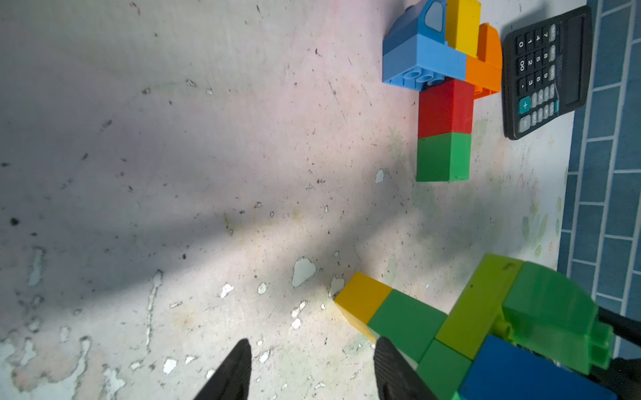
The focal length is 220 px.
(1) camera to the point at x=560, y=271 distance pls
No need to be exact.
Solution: 21 inches
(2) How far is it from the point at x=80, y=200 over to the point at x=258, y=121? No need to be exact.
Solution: 4 inches
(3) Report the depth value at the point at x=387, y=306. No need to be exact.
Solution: 6 inches
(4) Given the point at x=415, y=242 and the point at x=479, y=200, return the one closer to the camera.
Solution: The point at x=415, y=242
